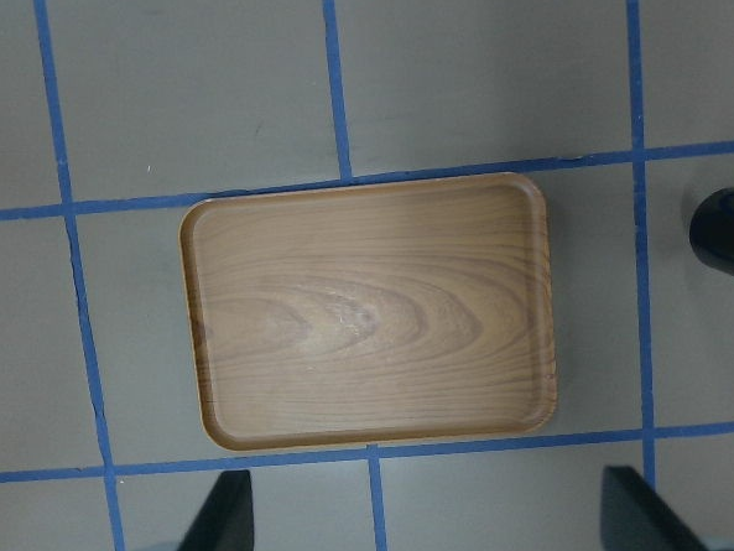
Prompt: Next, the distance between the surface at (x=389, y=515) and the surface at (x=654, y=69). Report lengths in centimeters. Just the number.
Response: 44.6

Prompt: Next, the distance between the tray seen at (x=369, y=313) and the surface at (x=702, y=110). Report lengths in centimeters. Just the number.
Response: 32.3

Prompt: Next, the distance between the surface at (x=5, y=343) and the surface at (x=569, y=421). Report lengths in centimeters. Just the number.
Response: 50.9

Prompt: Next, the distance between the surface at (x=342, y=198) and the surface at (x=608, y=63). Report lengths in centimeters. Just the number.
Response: 24.4

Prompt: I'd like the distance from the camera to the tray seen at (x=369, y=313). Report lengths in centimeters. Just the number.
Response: 49.8

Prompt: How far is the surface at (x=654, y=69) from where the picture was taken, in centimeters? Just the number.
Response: 46.3

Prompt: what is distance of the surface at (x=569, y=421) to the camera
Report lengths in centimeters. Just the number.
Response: 50.2

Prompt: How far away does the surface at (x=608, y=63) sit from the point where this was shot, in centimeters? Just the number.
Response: 46.5

